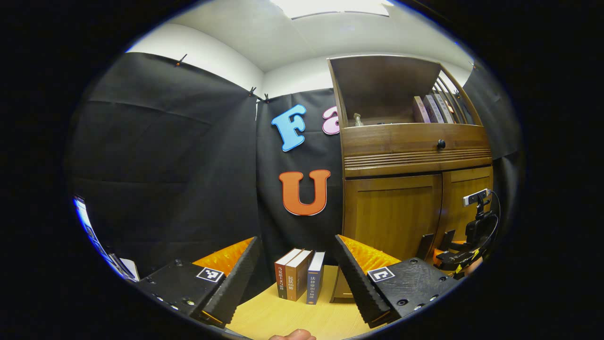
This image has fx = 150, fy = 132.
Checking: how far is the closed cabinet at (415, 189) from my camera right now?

0.288 m

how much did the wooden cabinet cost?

can't tell from the photo

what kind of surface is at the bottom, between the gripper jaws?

a light yellowish tabletop

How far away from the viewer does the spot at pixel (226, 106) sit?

0.682 m

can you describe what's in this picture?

a fisheye view past two gripper jaws shows a few upright books on a table, a wooden cabinet, and big colourful letters on a black curtain.

